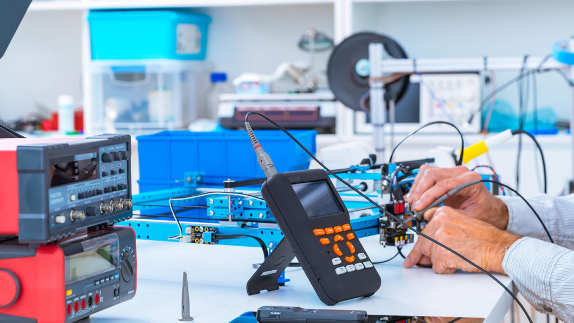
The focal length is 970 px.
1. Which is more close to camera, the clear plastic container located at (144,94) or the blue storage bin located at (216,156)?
The blue storage bin is closer.
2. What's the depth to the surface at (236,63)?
Estimated at 346.1 cm.
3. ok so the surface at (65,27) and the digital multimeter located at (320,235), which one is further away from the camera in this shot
I think the surface at (65,27).
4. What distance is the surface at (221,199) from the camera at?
Close to 140.6 cm.
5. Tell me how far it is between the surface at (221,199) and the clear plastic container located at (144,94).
Straight line: 187.8 cm.
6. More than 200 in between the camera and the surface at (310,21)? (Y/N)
N
